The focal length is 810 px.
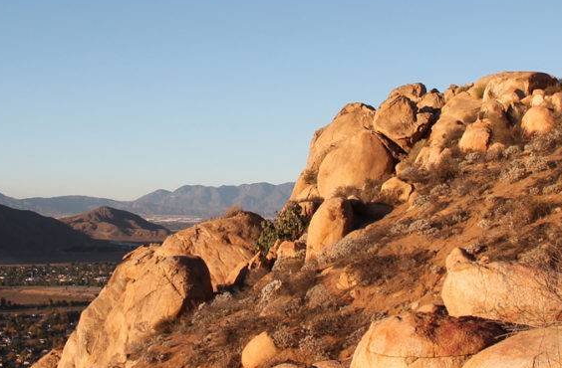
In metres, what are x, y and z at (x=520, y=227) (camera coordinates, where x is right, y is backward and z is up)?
(4.91, -17.18, -0.87)

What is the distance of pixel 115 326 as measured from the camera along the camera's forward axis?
73.3 feet

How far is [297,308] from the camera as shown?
55.8ft

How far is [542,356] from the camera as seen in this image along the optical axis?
8255 millimetres

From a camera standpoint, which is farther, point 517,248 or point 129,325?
point 129,325

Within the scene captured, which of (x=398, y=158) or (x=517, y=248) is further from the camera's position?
(x=398, y=158)

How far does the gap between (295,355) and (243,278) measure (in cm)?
768

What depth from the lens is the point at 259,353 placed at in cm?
1509

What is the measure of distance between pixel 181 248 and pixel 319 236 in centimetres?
505

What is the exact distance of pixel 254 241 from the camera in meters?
24.4

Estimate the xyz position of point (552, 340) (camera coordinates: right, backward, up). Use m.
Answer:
(2.72, -8.49, -1.57)

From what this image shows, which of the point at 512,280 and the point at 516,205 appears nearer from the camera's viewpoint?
the point at 512,280

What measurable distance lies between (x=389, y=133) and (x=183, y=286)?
27.8ft

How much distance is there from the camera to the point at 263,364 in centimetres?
1487

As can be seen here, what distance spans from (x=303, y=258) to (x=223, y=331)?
434 centimetres

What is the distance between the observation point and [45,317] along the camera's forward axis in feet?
218

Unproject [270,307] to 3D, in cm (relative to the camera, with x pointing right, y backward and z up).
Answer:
(-24, -1765, -266)

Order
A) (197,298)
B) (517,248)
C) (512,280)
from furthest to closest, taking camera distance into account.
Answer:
(197,298) > (517,248) > (512,280)

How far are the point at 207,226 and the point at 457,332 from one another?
16.5m

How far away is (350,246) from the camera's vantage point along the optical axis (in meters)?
19.3

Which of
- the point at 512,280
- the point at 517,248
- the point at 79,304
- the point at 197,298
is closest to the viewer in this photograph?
the point at 512,280

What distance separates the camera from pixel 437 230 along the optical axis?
61.0 feet

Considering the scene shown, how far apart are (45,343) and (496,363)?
52003mm
